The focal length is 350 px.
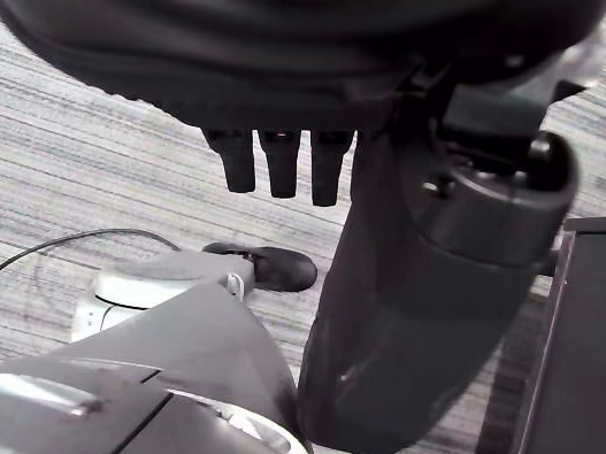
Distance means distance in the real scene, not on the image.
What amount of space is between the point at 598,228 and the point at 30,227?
2.475ft

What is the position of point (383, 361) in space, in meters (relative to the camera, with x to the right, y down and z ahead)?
(0.019, 0.032, 0.083)

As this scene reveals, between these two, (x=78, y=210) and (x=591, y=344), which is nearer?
(x=591, y=344)

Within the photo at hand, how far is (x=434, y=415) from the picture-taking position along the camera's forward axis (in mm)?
97

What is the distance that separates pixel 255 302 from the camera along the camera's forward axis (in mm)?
578

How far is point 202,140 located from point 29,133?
0.861 ft

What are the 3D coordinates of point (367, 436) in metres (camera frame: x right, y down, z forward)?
(0.020, 0.064, 0.106)

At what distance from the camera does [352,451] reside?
124 millimetres

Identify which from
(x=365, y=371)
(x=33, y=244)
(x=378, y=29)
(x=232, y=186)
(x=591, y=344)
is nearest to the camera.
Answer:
(x=378, y=29)

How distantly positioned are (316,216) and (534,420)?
392 mm

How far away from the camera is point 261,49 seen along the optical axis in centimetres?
4.8

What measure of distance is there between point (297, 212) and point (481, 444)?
20.92 inches

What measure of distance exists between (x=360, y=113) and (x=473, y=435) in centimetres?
73.9

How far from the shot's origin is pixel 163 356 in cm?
17.7

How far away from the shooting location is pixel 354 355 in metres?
0.089

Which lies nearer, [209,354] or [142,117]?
[209,354]

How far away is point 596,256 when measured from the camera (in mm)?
338

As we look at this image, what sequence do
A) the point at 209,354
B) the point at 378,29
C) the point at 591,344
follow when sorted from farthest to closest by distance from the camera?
the point at 591,344 > the point at 209,354 > the point at 378,29

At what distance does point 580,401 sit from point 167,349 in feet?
1.198

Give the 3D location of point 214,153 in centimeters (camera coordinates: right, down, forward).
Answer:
(-14.7, -12.4, 58.9)

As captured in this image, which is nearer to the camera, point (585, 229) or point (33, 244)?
point (585, 229)

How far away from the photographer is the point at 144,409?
0.436ft

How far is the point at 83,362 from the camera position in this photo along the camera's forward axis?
158 mm
